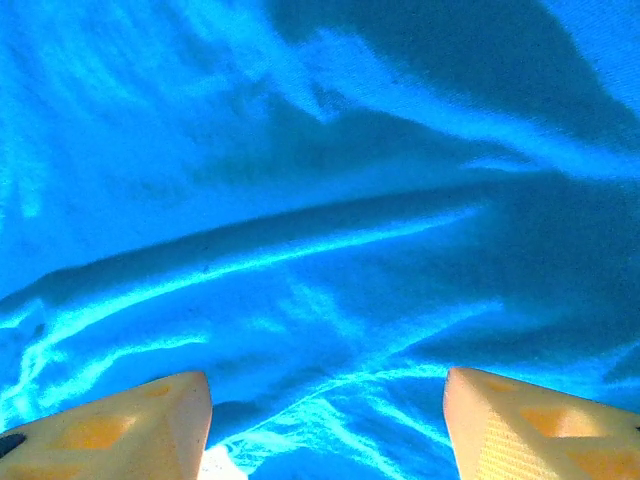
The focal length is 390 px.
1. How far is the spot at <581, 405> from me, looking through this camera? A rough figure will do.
About 3 inches from the camera.
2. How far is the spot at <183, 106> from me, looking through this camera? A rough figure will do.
About 6 inches from the camera.
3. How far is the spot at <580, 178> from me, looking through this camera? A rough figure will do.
About 4 inches from the camera.
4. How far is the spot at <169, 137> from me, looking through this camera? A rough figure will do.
About 6 inches from the camera.
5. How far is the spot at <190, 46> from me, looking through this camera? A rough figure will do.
About 5 inches from the camera.
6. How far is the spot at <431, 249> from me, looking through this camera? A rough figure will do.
About 5 inches from the camera.
